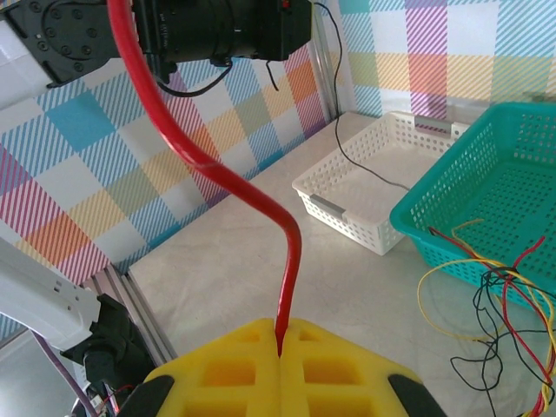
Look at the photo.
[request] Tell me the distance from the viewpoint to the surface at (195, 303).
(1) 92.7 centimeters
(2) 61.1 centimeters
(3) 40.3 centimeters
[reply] 2
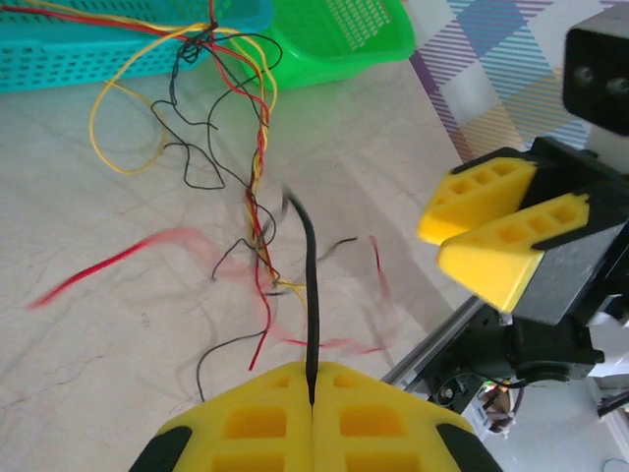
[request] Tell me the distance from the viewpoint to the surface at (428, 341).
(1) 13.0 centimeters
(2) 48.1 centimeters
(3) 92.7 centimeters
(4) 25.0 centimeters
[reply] 2
